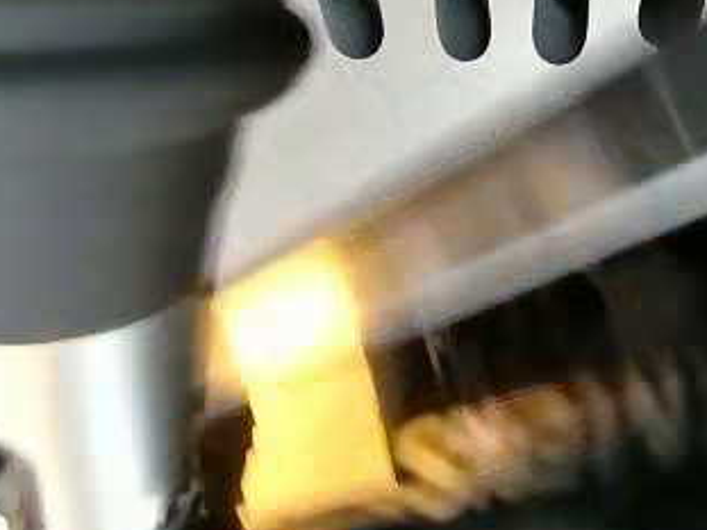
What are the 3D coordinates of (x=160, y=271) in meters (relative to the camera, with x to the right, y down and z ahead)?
(-0.017, 0.001, 0.067)

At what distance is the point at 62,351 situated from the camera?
69 millimetres

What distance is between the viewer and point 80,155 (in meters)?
0.056

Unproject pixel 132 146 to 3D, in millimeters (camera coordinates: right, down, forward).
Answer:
(-16, -9, 56)

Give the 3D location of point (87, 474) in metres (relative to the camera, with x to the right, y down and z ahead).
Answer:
(-0.027, 0.022, 0.081)

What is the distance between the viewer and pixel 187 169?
6.1 centimetres

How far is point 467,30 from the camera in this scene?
154 millimetres

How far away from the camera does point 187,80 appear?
0.054m

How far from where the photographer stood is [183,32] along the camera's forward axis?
0.174ft

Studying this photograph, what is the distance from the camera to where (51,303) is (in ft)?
0.213

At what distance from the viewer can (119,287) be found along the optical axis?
0.216ft

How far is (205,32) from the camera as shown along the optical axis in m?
0.054

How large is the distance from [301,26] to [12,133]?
0.074 feet
